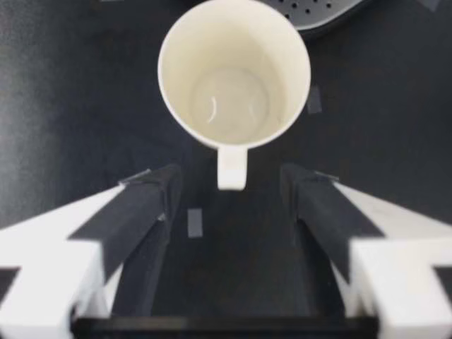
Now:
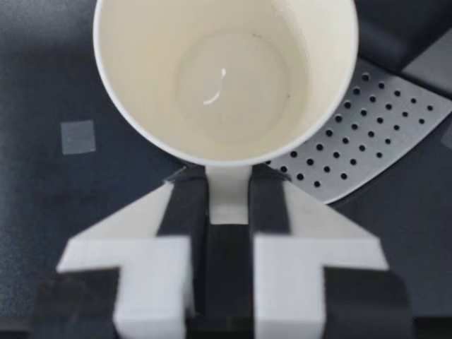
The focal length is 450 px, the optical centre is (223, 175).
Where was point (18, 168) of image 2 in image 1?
[64, 12]
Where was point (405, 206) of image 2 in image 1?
[379, 45]
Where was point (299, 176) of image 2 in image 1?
[293, 6]
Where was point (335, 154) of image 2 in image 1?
out of view
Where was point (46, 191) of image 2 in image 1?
[87, 30]
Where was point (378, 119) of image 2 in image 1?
out of view
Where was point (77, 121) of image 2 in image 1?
out of view
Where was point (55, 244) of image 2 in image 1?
[96, 73]
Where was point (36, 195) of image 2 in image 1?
[79, 33]
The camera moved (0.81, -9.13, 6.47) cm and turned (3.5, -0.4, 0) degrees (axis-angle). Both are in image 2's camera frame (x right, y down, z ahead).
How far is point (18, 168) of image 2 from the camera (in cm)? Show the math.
Match in image 1: (64, 12)
Lens distortion: small
With the camera's turn undone = (64, 12) rotated by (-3.5, 0.4, 0) degrees = (71, 43)
Shift in y = 43 − 168 = -125 px
Pixels from centre = 43 − 175 = -132 px
Depth = (focal length × move down − pixels from centre × move ahead) ÷ shift = (450 × (-9.13) − (-132) × 6.47) ÷ (-125) = (-4108.5 − (-854.04)) ÷ (-125) = -3254.46 ÷ (-125) = 26.0 cm
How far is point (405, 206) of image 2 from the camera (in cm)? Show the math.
Match in image 1: (379, 45)
Lens distortion: small
With the camera's turn undone = (379, 45) rotated by (-3.5, 0.4, 0) degrees = (380, 74)
Shift in y = 74 − 206 = -132 px
Pixels from centre = 74 − 175 = -101 px
Depth = (focal length × move down − pixels from centre × move ahead) ÷ shift = (450 × (-9.13) − (-101) × 6.47) ÷ (-132) = (-4108.5 − (-653.47)) ÷ (-132) = -3455.03 ÷ (-132) = 26.2 cm
